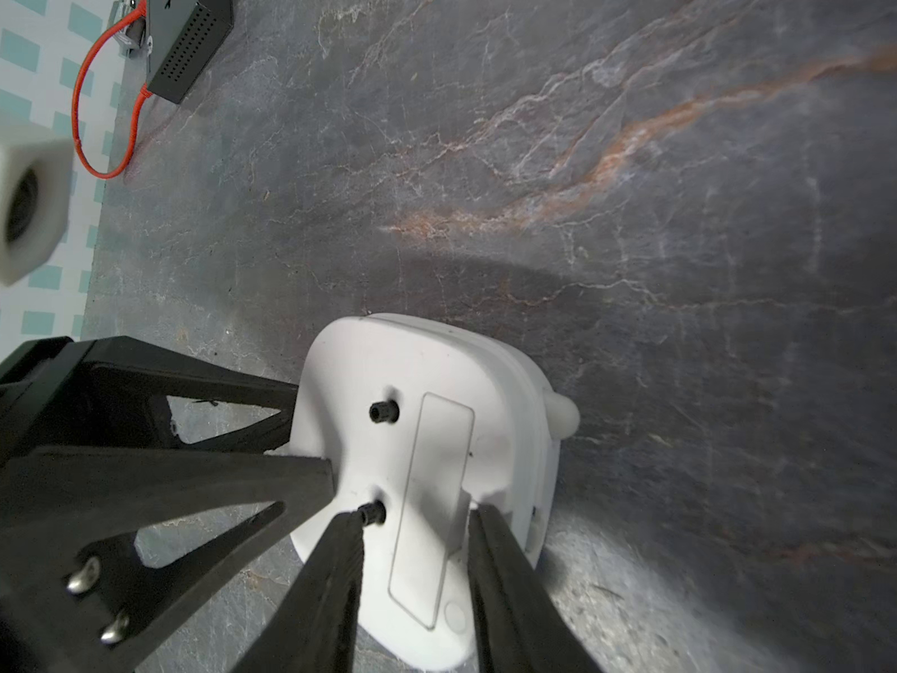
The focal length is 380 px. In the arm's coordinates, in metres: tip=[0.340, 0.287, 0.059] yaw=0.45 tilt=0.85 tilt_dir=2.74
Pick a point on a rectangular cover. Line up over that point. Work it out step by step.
Rectangular cover: at (438, 467)
Spot straight below the gripper: (441, 527)
Gap right in the image: about 0.000 m
Gap up in the image: about 0.014 m
Image right, in the arm's axes = (cos(yaw), sin(yaw)) = (cos(0.45), sin(0.45)) = (0.900, 0.435)
Image up, in the arm's axes = (-sin(yaw), cos(yaw)) = (-0.435, 0.900)
Move = gap right * image right + gap up * image up = 0.000 * (0.900, 0.435) + 0.014 * (-0.435, 0.900) = (-0.006, 0.013) m
Goal = tip + move = (0.340, 0.287) + (-0.006, 0.013) = (0.334, 0.300) m
Length of the move = sqrt((-0.006)^2 + 0.013^2) = 0.014 m
Already lined up (within 0.02 m)? 0.014 < 0.02, so yes
